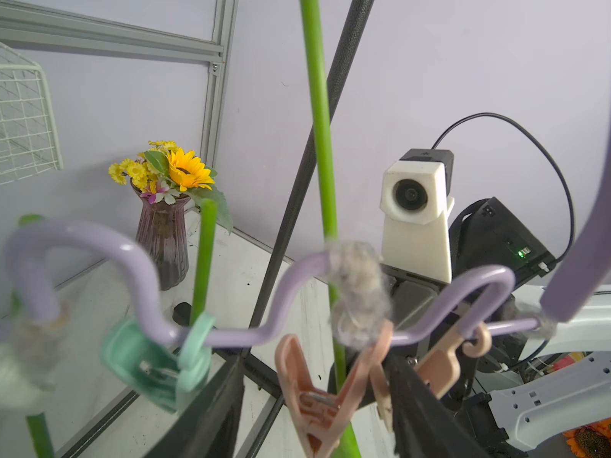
The Euclidean distance from the point at 400,401 to the peach plastic clothespin at pixel 316,397 measures 3cm.
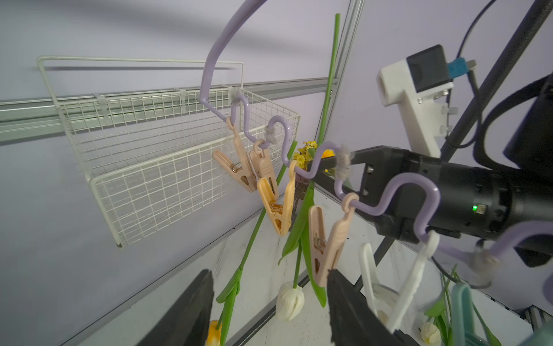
The Euclidean distance from the point at 352,55 to the point at 149,243 measures 75cm.
